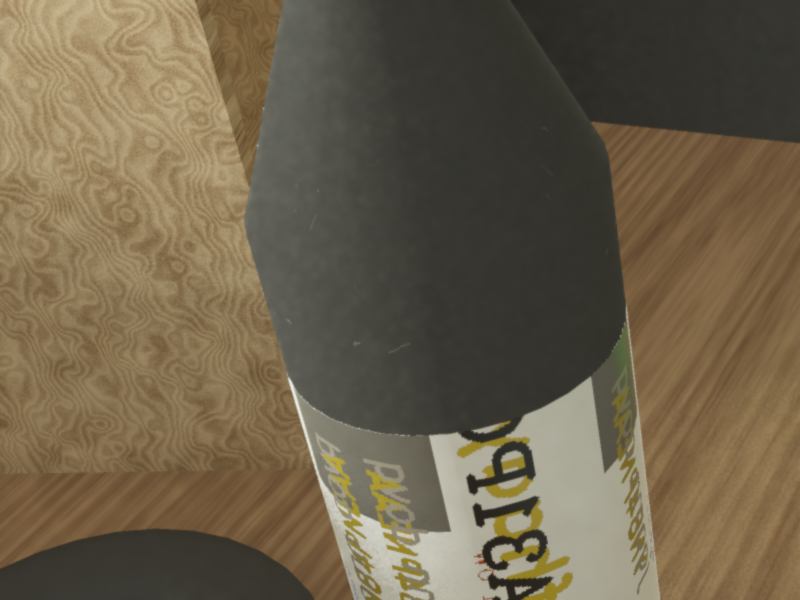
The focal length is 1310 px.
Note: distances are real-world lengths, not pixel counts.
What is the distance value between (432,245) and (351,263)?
16mm

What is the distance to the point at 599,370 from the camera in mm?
267

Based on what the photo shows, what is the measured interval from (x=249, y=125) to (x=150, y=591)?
13.93 inches

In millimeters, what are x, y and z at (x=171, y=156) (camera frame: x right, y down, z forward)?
(-74, -46, 423)

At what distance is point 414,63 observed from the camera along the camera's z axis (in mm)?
232

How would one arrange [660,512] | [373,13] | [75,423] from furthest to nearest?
[75,423] → [660,512] → [373,13]

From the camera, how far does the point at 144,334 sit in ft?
1.541

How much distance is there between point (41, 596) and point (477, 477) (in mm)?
237

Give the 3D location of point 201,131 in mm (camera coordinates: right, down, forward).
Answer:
(-63, -53, 416)

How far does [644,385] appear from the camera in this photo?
49.6 centimetres

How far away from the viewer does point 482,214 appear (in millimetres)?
238

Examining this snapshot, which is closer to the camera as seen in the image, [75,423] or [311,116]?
[311,116]

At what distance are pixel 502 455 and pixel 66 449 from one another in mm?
293

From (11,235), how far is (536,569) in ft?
0.827

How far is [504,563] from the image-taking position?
0.912ft

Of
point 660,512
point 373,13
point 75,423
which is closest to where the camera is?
point 373,13

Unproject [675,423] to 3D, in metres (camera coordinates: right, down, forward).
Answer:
(0.100, 0.045, 0.475)

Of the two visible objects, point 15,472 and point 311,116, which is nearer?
point 311,116

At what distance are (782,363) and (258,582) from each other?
0.694ft

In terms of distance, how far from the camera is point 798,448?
1.485 feet

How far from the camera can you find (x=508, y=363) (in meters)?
0.251

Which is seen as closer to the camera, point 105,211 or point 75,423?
point 105,211

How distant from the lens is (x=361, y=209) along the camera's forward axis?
23.8 cm
